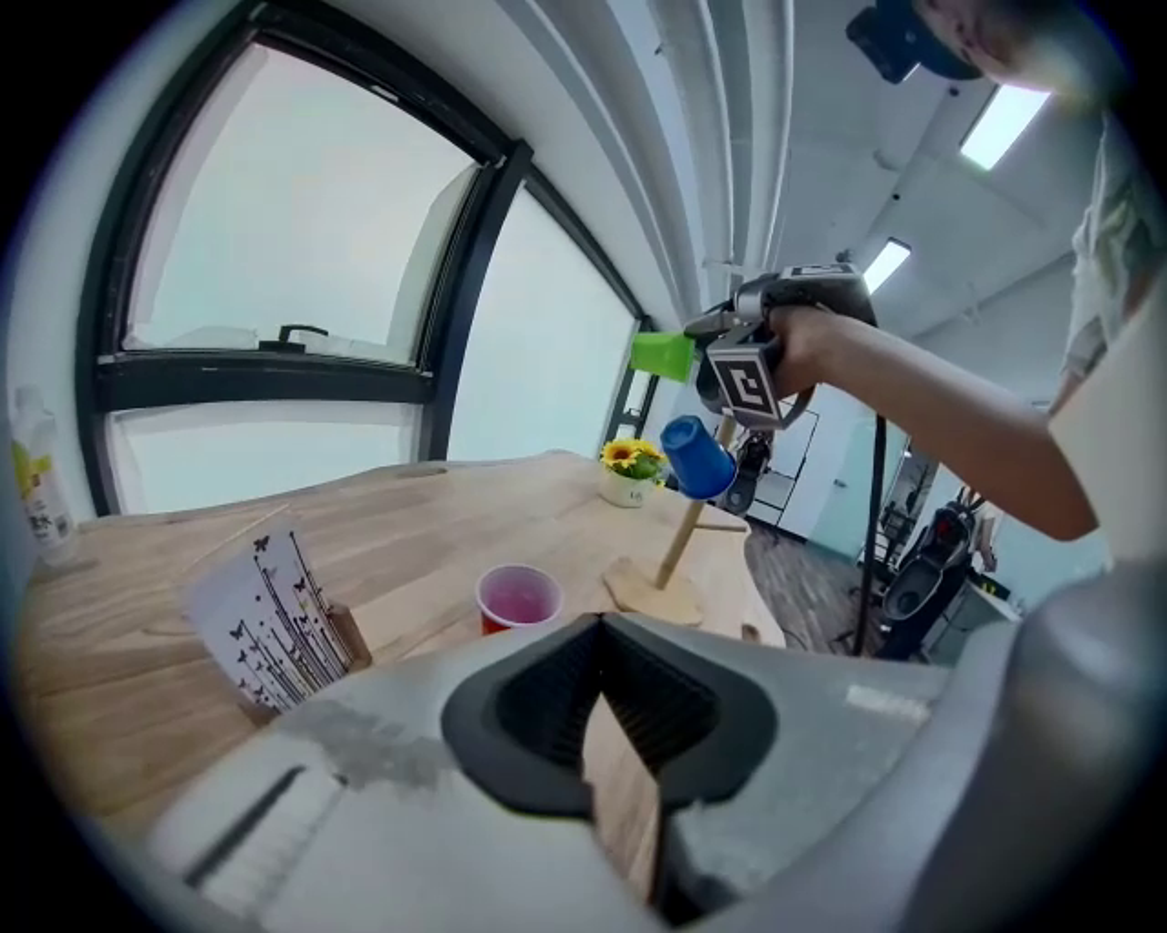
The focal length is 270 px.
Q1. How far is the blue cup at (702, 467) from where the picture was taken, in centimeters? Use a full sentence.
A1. The depth of the blue cup at (702, 467) is 27.1 centimeters.

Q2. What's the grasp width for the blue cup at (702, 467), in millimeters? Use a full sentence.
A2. A grasp on the blue cup at (702, 467) requires a jaw opening of about 52 millimeters.

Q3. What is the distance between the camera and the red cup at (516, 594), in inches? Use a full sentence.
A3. The distance from the camera to the red cup at (516, 594) is 9.7 inches.

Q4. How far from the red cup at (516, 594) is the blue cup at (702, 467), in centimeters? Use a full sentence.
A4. The distance from the blue cup at (702, 467) to the red cup at (516, 594) is 22.4 centimeters.

